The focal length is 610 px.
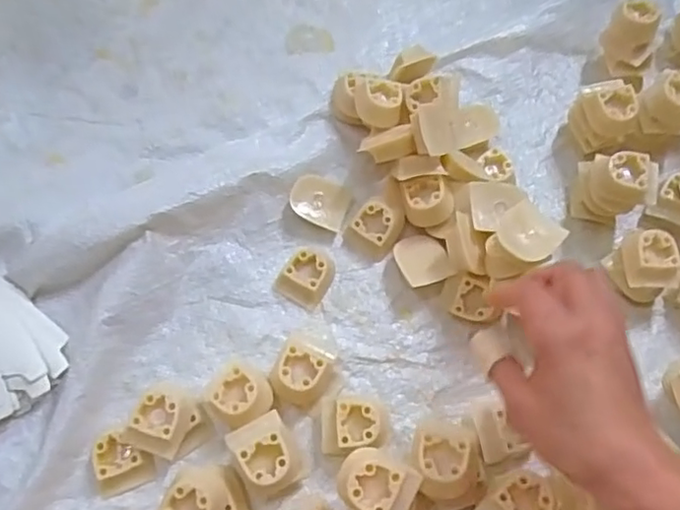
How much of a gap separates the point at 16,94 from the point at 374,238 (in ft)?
1.106

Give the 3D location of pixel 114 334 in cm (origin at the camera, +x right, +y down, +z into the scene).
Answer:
(-16.3, 5.7, 44.0)

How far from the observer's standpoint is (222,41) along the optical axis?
563 millimetres

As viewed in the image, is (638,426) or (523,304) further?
(523,304)

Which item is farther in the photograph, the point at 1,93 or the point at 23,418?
the point at 1,93

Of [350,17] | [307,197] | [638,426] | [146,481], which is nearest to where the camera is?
[638,426]

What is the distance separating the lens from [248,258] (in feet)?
1.586

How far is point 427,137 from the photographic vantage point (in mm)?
451

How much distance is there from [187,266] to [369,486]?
0.220 m

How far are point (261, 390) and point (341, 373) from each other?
0.065m

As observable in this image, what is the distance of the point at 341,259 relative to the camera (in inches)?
19.24

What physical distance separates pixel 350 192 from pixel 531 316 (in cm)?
22.3

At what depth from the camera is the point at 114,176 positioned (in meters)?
0.502

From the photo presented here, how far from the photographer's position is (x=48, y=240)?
448mm

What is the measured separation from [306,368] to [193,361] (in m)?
0.089

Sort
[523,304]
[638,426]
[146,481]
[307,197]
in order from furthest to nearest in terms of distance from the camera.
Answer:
[307,197]
[146,481]
[523,304]
[638,426]

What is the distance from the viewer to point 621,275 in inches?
17.92

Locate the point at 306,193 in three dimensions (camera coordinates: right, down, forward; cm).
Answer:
(-2.7, -5.0, 48.9)

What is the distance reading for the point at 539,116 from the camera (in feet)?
1.779

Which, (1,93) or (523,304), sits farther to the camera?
(1,93)

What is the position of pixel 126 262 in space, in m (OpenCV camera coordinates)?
(-0.159, 0.006, 0.453)

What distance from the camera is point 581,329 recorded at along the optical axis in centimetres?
29.0

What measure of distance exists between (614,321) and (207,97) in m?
0.385
